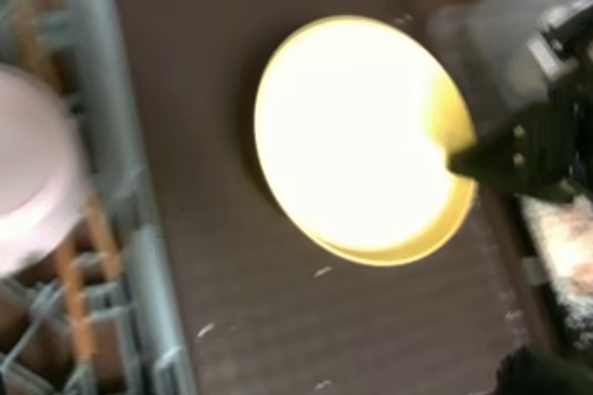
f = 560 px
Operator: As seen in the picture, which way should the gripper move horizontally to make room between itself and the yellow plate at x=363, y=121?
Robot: left
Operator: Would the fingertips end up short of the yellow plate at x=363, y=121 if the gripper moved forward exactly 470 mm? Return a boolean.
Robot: false
